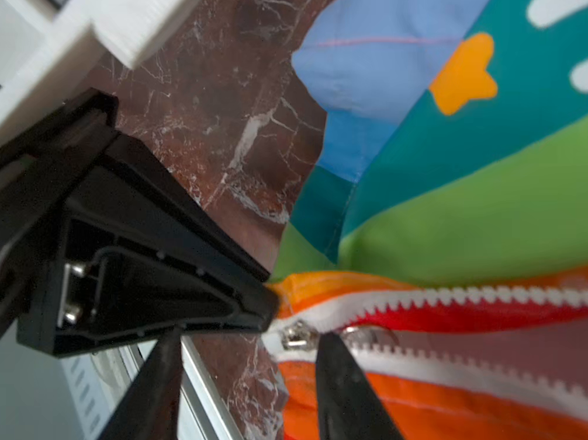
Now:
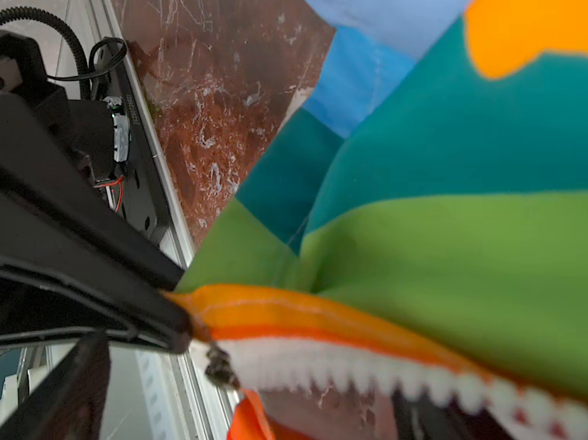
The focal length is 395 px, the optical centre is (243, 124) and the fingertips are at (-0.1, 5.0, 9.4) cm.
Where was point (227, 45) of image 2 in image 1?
[186, 91]
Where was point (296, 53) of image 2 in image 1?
[249, 92]
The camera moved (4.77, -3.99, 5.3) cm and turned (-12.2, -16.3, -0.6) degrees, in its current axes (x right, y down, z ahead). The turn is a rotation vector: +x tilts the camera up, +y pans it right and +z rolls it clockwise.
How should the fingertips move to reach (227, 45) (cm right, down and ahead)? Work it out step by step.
Match in image 1: (186, 91)
Lens distortion: small
Without the rotation = (186, 91) rotated by (12.2, 16.3, 0.6) degrees = (300, 3)
Shift in x = 300 - 227 = 73 px
Pixels from centre = 300 - 243 = 57 px
Depth = (focal length · move right - pixels from centre · move ahead) / shift = (395 · 4.77 - 57 · 5.3) / 73 = (1884.15 - 302.1) / 73 = 1582.05 / 73 = 21.7 cm
Right of the camera ≈ -0.9 cm
Down from the camera ≈ -4.1 cm
From the fingertips = (right, down, depth) - fingertips = (-0.9, -4.1, 21.7) - (-0.1, 5.0, 9.4) = (-0.8, -9.1, 12.3) cm
Between the fingers? no
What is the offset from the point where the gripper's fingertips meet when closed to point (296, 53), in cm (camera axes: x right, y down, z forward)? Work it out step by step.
Match in image 1: (249, 92)
Lens distortion: small
Without the rotation = (249, 92) rotated by (12.2, 16.3, 0.6) degrees = (369, 1)
Shift in x = 369 - 296 = 73 px
Pixels from centre = 369 - 243 = 126 px
Depth = (focal length · move right - pixels from centre · move ahead) / shift = (395 · 4.77 - 126 · 5.3) / 73 = (1884.15 - 667.8) / 73 = 1216.35 / 73 = 16.7 cm
Right of the camera ≈ 2.2 cm
Down from the camera ≈ -2.8 cm
From the fingertips = (right, down, depth) - fingertips = (2.2, -2.8, 16.7) - (-0.1, 5.0, 9.4) = (2.3, -7.8, 7.3) cm
Between the fingers? no
